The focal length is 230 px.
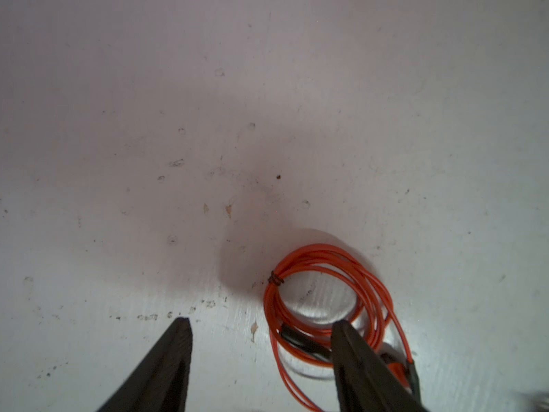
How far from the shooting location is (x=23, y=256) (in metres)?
0.126

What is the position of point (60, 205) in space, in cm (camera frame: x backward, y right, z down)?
(-12.3, -11.8, 0.0)

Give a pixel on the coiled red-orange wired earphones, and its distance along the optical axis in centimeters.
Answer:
(314, 250), 11.9 centimeters

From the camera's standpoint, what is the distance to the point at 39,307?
129 mm

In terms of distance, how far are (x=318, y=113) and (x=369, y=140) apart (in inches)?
1.09

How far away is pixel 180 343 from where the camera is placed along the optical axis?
0.269 ft

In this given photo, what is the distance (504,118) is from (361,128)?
0.218 feet

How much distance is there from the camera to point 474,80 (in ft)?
0.361

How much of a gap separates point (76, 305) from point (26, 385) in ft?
0.194

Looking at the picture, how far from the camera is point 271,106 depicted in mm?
114

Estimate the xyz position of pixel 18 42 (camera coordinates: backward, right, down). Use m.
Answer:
(-0.115, -0.135, -0.080)

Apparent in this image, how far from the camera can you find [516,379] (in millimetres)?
123

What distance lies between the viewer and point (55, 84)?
0.116 metres

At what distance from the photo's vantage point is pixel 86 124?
0.118m

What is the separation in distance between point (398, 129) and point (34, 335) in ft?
0.747

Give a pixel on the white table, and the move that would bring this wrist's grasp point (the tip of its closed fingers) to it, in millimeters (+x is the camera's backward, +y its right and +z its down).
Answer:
[115,143], offset (-22, -81, -80)
